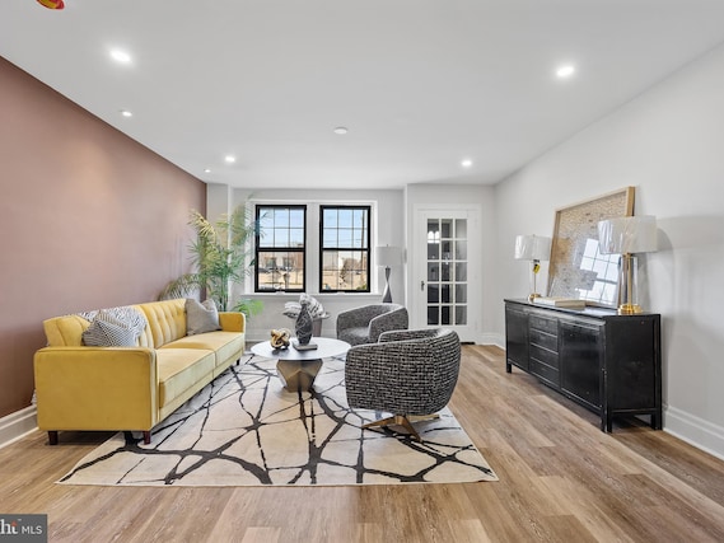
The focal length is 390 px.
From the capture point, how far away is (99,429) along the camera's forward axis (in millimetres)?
2477

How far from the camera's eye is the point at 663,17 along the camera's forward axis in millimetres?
2074

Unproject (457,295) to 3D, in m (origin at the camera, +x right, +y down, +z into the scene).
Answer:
(1.47, 0.37, 5.92)

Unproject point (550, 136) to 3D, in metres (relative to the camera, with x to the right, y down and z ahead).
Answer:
(1.92, -1.37, 3.92)

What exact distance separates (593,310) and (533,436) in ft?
3.75

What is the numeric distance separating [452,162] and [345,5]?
3006 millimetres

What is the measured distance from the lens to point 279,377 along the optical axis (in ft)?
12.3

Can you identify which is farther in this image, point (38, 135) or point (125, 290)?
point (125, 290)

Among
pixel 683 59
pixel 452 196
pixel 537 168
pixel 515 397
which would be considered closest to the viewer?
pixel 683 59

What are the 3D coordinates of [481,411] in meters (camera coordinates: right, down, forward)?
(0.97, 1.13, 3.12)

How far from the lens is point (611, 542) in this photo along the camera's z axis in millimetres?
1618

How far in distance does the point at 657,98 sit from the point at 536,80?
95cm

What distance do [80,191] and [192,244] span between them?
223cm

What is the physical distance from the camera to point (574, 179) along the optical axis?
153 inches

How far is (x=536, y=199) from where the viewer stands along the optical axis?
466 cm

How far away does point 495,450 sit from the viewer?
8.02 ft

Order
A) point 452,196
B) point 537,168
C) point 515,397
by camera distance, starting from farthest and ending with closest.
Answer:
point 452,196 → point 537,168 → point 515,397

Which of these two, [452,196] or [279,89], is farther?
[452,196]

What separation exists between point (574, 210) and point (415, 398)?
105 inches

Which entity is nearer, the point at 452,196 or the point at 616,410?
the point at 616,410

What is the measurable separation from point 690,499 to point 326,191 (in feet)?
18.0

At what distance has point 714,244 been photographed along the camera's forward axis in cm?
241

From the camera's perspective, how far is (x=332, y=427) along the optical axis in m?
2.78
